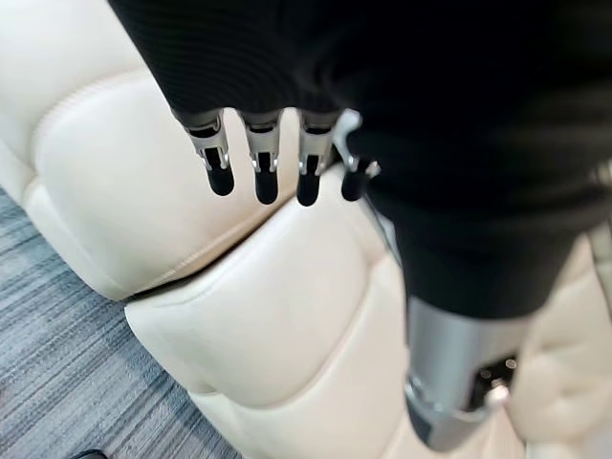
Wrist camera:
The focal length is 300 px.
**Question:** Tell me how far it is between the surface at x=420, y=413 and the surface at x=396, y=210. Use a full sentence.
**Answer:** The 3D distance between the surface at x=420, y=413 and the surface at x=396, y=210 comes to 2.2 inches.

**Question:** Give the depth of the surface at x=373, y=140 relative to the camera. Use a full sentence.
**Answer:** The distance between the lens and the surface at x=373, y=140 is 2.4 inches.

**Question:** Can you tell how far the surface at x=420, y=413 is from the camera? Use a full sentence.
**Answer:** Along the camera's viewing axis, the surface at x=420, y=413 is 3.2 inches out.

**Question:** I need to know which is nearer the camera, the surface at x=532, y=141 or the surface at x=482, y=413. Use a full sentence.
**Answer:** In the comparison between the surface at x=532, y=141 and the surface at x=482, y=413, the closer to the camera is the surface at x=532, y=141.

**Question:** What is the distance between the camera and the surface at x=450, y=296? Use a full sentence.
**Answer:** From the lens, the surface at x=450, y=296 is about 2.4 inches away.

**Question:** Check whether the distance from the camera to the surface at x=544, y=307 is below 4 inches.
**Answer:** Yes.

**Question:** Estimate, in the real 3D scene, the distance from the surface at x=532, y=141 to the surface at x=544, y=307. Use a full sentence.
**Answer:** The distance from the surface at x=532, y=141 to the surface at x=544, y=307 is 1.5 inches.

